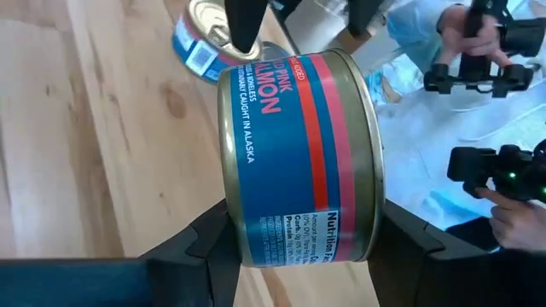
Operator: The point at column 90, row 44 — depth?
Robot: ~21.0 cm
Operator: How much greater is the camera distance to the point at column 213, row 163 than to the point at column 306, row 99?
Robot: ~15.2 cm
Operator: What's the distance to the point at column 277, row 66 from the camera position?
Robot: ~9.0 cm
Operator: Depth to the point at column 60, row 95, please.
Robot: ~17.6 cm
